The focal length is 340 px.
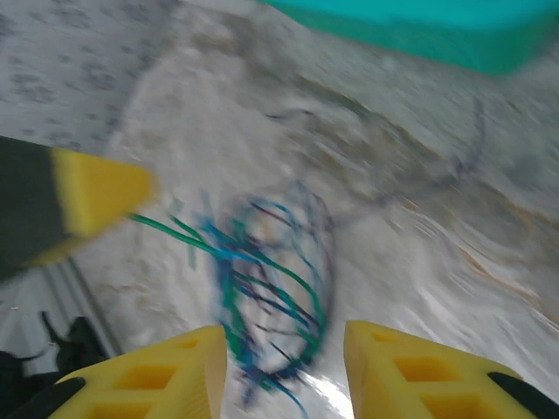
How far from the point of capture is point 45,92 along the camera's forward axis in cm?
47.3

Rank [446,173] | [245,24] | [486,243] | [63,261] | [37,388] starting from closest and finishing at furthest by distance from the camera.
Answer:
[486,243], [446,173], [37,388], [245,24], [63,261]

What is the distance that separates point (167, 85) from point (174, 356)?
0.43 metres

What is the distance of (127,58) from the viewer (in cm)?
52.3

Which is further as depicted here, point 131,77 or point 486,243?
point 131,77

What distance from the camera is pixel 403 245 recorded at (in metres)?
0.22

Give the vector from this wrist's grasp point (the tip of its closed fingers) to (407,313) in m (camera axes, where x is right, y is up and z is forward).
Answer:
(0.077, -0.029, 0.117)

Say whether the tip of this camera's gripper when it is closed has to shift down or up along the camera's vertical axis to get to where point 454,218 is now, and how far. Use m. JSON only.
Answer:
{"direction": "up", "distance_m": 0.030}

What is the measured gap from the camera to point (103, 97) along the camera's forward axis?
1.721 ft

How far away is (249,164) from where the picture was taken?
32.0 centimetres

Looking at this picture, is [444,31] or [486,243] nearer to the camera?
[444,31]

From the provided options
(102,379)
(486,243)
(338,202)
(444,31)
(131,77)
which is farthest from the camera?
(131,77)

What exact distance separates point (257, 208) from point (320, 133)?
0.08 m

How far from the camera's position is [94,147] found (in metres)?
0.55

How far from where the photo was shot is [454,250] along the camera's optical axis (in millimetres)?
204

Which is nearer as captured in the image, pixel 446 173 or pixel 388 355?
pixel 388 355

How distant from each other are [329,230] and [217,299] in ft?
0.40

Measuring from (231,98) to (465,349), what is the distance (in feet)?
1.00

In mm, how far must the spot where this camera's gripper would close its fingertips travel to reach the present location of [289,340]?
171

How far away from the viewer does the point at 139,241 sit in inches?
15.49

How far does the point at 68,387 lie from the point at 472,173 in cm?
22.1

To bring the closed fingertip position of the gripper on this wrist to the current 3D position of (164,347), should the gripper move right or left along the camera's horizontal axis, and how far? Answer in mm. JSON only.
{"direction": "left", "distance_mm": 27}

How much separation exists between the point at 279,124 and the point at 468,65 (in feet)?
0.51

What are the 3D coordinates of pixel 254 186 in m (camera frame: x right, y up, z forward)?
(-0.024, 0.021, 0.310)

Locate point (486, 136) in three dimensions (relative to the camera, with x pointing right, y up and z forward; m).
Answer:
(0.127, 0.045, 0.208)

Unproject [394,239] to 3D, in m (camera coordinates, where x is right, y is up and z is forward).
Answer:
(0.075, -0.020, 0.226)

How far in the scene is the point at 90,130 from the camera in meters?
0.53
